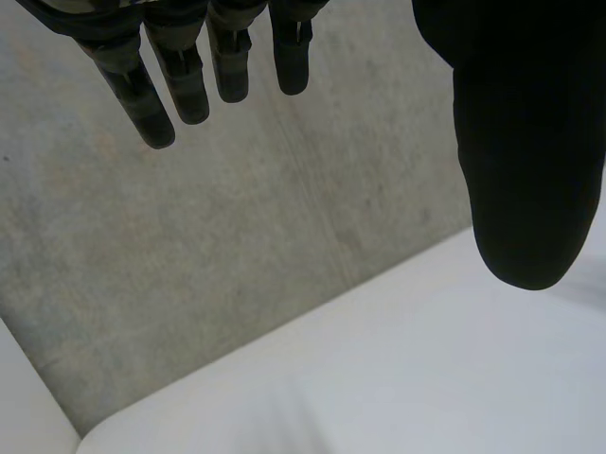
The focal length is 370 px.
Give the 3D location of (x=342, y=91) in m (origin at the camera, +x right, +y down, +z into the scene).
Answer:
(0.074, -0.269, 0.717)

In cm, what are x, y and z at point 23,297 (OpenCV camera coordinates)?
(-46.9, 11.3, 61.5)

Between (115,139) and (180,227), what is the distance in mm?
182

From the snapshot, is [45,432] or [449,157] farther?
[449,157]

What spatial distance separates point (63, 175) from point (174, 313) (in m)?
0.301

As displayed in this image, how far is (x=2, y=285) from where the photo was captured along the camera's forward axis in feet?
1.986

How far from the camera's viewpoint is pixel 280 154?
2.299 feet

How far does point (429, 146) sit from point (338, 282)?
345mm

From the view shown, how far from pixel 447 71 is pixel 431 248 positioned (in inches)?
14.74

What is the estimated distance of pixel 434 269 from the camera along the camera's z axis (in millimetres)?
723

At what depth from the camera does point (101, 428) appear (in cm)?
64.6

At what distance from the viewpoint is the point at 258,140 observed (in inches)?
27.03

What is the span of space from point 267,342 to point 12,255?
0.453m

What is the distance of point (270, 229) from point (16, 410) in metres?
0.477

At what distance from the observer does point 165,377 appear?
69.4 centimetres

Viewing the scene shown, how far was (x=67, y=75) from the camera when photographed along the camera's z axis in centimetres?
59.3

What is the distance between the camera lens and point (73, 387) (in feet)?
2.148

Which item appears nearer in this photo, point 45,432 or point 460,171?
point 45,432

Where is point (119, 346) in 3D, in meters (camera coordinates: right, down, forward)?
(-0.332, 0.211, 0.666)

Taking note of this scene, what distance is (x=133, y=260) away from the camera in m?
0.655
